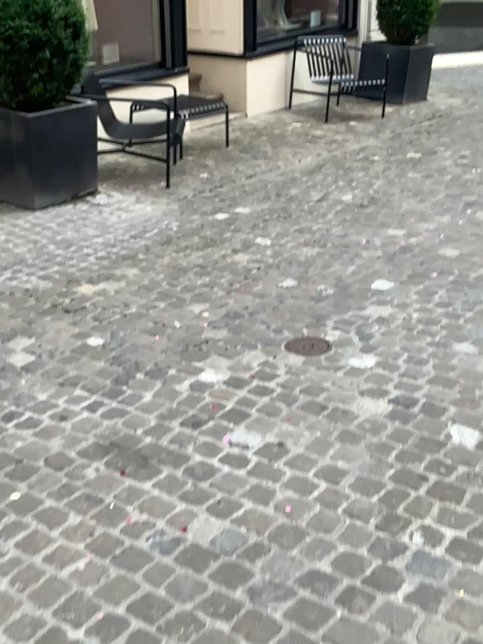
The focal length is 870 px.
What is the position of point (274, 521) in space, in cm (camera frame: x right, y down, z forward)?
(9, 53, 234)

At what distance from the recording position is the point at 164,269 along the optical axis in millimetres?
4333

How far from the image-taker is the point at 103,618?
2010mm

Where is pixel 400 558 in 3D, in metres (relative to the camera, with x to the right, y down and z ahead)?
(0.39, 0.58, 2.18)

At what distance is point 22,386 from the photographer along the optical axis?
3.13 meters

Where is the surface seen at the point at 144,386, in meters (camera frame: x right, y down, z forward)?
(-0.35, 0.23, 3.10)

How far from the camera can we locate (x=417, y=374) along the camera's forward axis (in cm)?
311

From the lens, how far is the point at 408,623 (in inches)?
77.5

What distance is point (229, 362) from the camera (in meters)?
3.27

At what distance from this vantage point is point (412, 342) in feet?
11.0

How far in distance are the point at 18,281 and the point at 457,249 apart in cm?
219

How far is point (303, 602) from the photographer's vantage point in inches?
80.3

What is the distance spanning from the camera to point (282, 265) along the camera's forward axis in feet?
14.1
